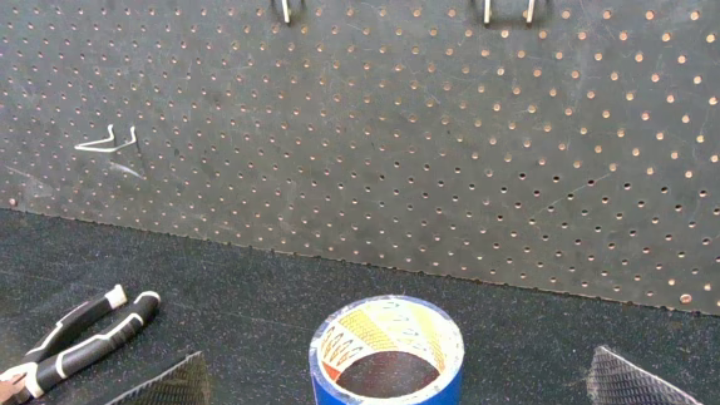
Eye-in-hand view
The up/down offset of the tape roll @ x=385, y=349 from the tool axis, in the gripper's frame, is 15 centimetres down.
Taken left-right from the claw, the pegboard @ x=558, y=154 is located 12 centimetres to the right.
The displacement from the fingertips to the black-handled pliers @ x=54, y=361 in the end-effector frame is 24 centimetres to the left, 14 centimetres down and 13 centimetres forward.
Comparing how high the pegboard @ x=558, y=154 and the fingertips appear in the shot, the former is higher.
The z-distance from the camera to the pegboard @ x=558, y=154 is 31 centimetres.
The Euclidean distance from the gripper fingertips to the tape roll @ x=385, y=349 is 21 centimetres.
